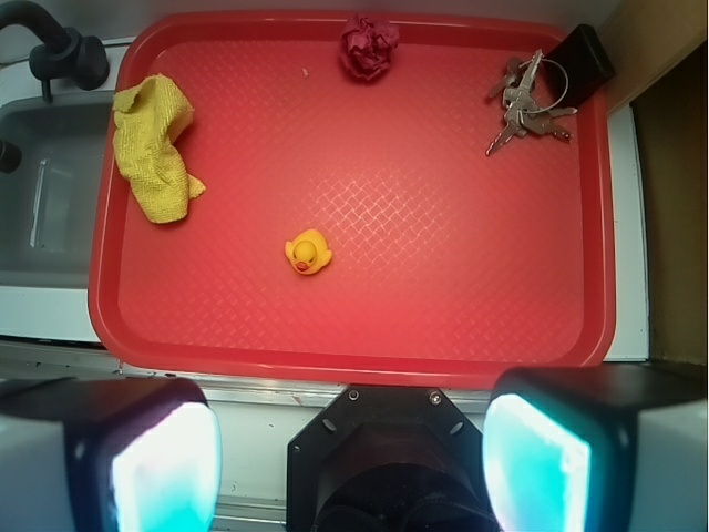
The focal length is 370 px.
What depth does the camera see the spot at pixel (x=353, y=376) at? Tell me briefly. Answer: The spot at pixel (x=353, y=376) has a depth from the camera of 10.7 in.
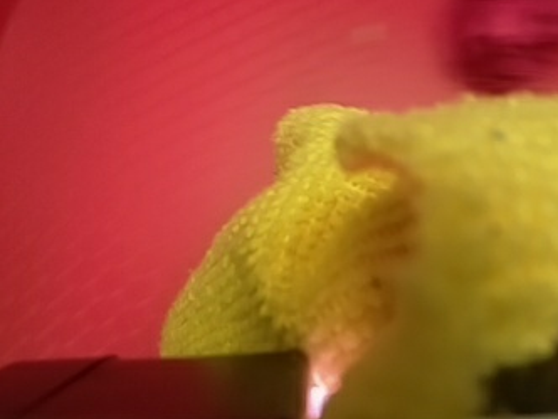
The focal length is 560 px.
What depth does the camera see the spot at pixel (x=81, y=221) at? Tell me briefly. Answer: The spot at pixel (x=81, y=221) has a depth from the camera of 8.8 in.
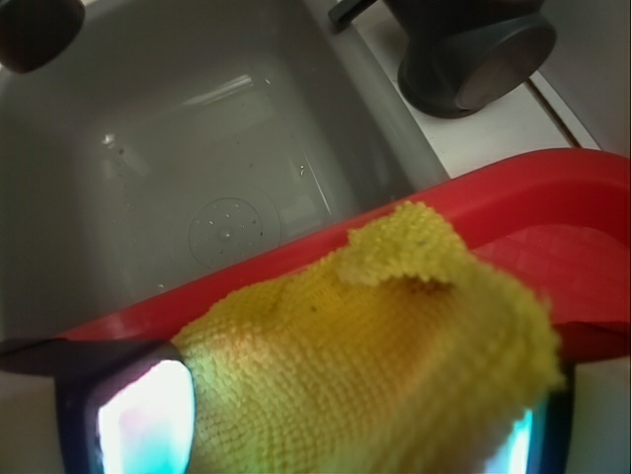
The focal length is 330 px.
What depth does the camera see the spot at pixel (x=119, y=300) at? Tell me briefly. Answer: The spot at pixel (x=119, y=300) has a depth from the camera of 6.3 in.
